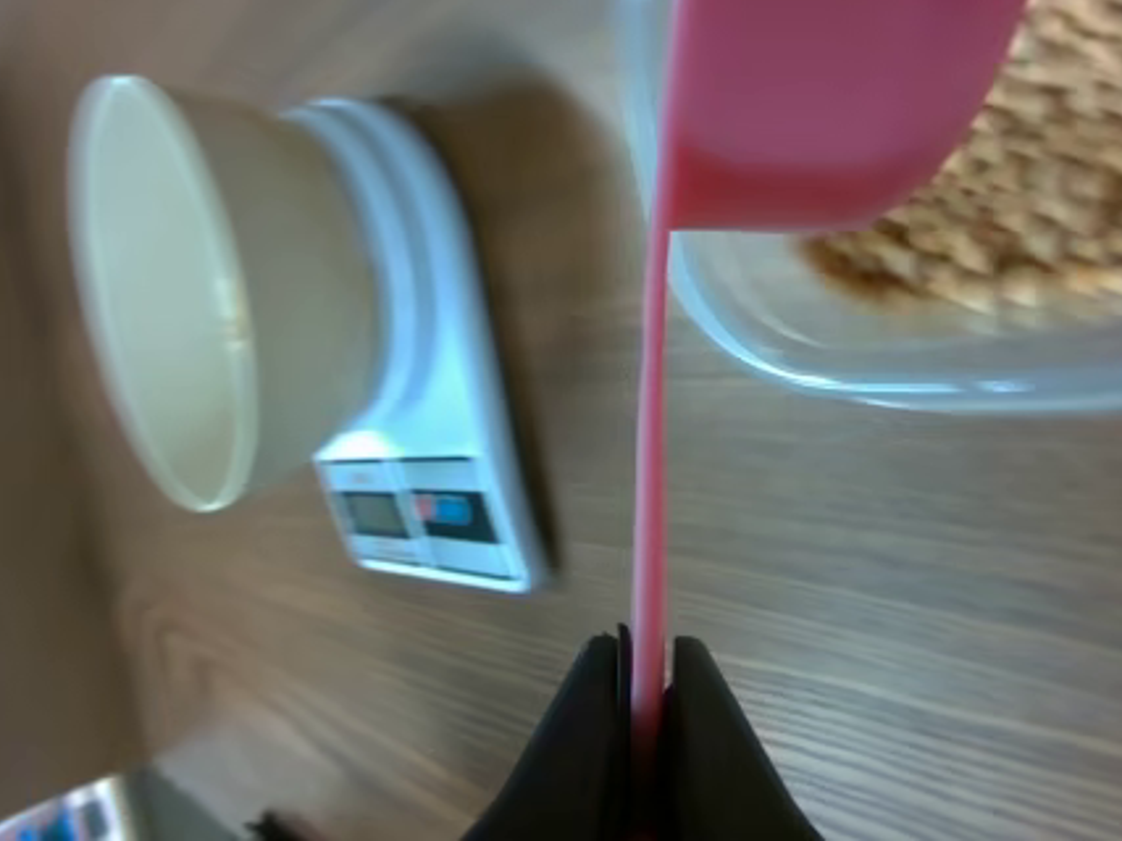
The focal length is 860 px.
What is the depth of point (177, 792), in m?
0.976
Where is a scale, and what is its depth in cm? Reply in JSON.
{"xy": [421, 474], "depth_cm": 37.3}
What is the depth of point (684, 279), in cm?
17.7
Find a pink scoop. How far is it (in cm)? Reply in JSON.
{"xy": [771, 106], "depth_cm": 10.8}
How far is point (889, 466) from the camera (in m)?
0.235
